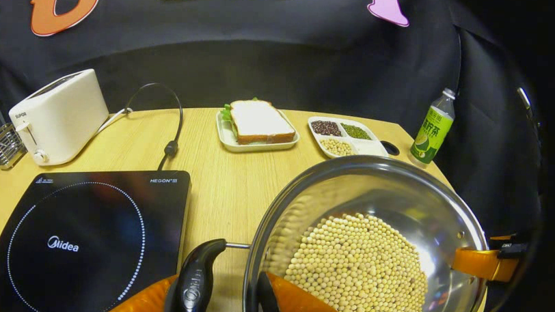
Of the point at (x=99, y=252) and the toaster @ (x=60, y=116), which sits deeper in the scene?
a) the point at (x=99, y=252)
b) the toaster @ (x=60, y=116)
b) the toaster @ (x=60, y=116)
Report the depth value at the tray @ (x=235, y=145).
a) 54 cm
b) 22 cm
c) 14 cm
d) 35 cm
d) 35 cm
If I'm looking through this camera, how far away is the point at (x=385, y=267)?
a) 84 cm
b) 40 cm
c) 19 cm
c) 19 cm
Please compare the induction cooktop @ (x=80, y=242) and the pot @ (x=368, y=263) and say which is nearer to the camera.
a) the induction cooktop
b) the pot
a) the induction cooktop
Compute the norm of the vector from the toaster @ (x=60, y=116) to the point at (x=141, y=74).
a) 41 cm
b) 18 cm
c) 27 cm
c) 27 cm
